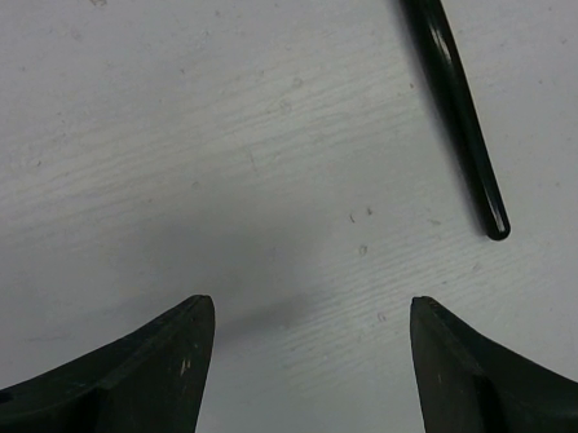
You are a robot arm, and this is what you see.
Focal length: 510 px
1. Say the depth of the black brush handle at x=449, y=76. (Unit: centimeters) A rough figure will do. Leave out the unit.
20
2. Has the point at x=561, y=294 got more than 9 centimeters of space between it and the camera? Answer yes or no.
yes
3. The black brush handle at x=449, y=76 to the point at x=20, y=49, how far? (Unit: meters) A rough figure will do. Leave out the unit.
0.16
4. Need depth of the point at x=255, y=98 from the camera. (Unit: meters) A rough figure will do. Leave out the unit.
0.20
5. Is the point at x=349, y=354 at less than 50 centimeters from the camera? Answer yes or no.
yes
